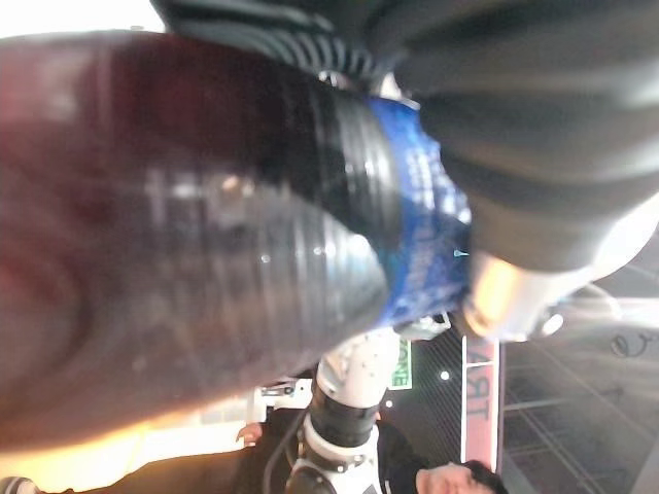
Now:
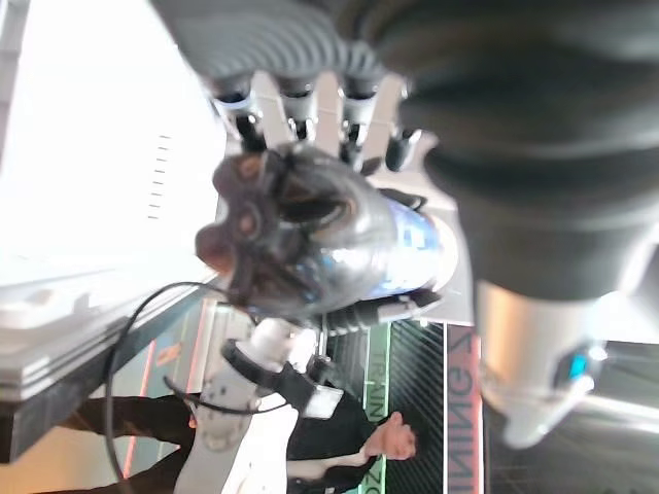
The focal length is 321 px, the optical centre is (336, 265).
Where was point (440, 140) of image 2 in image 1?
on the gripper
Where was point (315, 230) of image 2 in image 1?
moved
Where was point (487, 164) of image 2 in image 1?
on the gripper
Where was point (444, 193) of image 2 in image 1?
moved
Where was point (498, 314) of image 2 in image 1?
on the gripper
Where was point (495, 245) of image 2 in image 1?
on the gripper
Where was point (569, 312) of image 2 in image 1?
on the gripper
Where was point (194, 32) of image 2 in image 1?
moved
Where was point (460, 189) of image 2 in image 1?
on the gripper
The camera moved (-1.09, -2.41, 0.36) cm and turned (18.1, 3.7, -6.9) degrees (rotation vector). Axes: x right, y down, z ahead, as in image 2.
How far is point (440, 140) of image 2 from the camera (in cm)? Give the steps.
Match in image 1: it moves with the camera, so can't triangulate
Depth by eye ≈ 6.4 cm
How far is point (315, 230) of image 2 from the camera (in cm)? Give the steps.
Match in image 1: it moved, so can't triangulate
Depth by eye ≈ 8.6 cm
